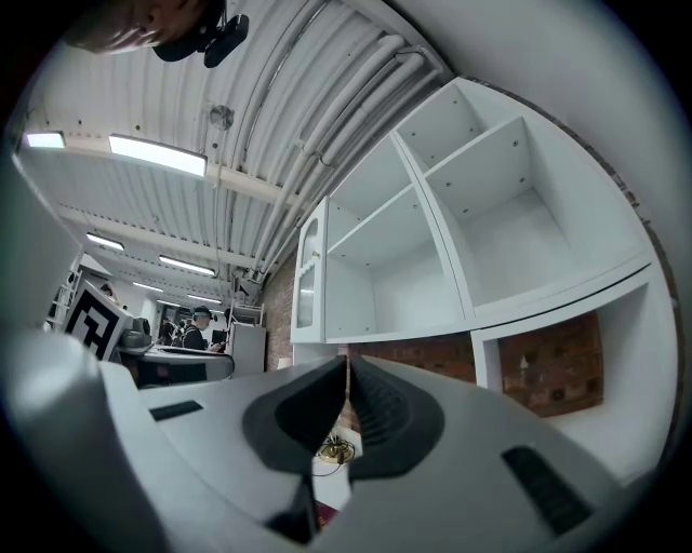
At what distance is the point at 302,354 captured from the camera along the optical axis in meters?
0.701

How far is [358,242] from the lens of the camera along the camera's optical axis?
55.3 cm

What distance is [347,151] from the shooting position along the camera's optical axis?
3.569ft

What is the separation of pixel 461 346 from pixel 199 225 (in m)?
3.601

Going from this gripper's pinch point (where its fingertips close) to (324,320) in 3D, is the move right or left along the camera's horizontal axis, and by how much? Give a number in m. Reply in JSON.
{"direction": "left", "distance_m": 0.072}

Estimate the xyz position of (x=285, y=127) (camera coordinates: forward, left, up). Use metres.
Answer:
(1.161, 0.588, 1.378)

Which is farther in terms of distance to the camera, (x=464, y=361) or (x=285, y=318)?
(x=285, y=318)

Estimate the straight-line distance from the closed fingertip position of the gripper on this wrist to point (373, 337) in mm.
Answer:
258

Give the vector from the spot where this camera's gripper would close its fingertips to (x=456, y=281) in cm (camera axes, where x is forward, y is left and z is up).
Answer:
(12.5, -17.7, 4.4)

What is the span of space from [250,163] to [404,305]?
205.5 cm

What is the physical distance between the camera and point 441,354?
479mm

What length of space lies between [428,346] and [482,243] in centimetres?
38.3

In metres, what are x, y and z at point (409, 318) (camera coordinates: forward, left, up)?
(0.549, -0.211, -0.149)

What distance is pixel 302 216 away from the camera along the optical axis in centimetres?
171.0

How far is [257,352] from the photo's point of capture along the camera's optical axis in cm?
230.9

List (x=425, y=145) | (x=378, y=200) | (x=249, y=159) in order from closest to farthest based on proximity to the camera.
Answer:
(x=425, y=145) → (x=378, y=200) → (x=249, y=159)

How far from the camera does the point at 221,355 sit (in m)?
0.148

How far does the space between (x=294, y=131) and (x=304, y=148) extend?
17.81 inches

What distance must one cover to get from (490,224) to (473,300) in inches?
13.28

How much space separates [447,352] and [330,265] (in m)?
0.513

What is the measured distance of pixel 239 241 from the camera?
2.713 m

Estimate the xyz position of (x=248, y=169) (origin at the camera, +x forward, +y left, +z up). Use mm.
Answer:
(1495, 1147, 1214)

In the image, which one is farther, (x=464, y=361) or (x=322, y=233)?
(x=322, y=233)

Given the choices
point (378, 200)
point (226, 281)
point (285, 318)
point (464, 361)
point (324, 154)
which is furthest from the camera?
point (226, 281)

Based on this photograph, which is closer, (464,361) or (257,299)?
(464,361)

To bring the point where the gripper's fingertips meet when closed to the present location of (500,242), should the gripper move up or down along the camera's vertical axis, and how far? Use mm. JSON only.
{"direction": "up", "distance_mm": 145}

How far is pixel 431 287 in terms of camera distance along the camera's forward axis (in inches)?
19.92
